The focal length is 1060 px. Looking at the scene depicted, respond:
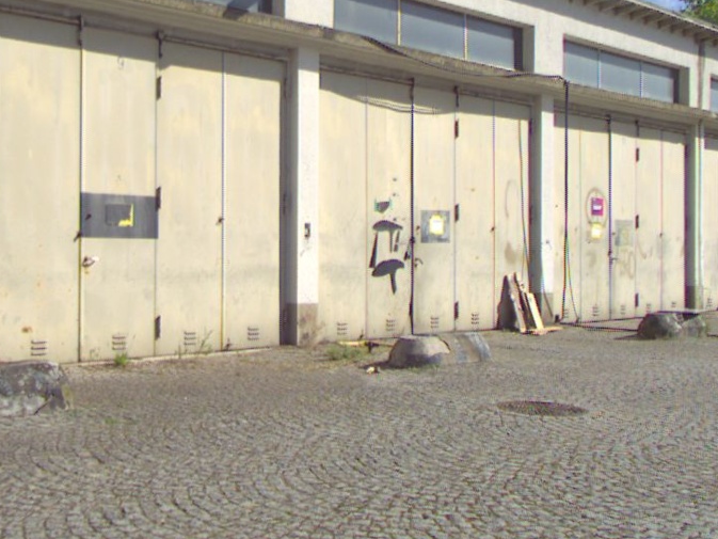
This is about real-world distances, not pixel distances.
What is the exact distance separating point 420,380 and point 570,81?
8.99m

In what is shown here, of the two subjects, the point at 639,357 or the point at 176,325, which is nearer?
the point at 176,325

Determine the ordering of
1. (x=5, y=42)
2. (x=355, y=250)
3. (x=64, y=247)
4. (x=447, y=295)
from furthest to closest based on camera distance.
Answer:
(x=447, y=295) > (x=355, y=250) > (x=64, y=247) > (x=5, y=42)

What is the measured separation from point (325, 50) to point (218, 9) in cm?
252

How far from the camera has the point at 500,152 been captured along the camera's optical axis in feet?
57.4

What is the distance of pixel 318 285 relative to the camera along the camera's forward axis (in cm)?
1396

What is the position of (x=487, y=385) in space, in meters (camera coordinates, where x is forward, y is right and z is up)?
(10.45, 1.15, -1.05)

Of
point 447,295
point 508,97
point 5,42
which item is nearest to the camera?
point 5,42

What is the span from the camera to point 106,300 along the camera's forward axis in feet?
37.1

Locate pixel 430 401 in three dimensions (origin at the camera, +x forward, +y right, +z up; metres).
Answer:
(9.44, 0.57, -1.09)

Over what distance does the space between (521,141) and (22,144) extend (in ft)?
31.5

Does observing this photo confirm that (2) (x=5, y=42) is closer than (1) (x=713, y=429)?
No

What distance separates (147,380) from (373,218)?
575 cm

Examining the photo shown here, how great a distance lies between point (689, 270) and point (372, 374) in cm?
1348

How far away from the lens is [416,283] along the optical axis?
51.8 ft

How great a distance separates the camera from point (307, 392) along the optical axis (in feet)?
31.4

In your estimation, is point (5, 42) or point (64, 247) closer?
point (5, 42)

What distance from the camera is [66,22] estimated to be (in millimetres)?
10832

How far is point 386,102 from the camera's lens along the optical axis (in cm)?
1516

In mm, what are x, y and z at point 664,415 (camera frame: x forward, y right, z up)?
(9267, 2390, -1125)

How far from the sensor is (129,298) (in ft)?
38.0

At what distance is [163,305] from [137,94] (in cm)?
234

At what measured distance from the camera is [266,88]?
13.3 meters
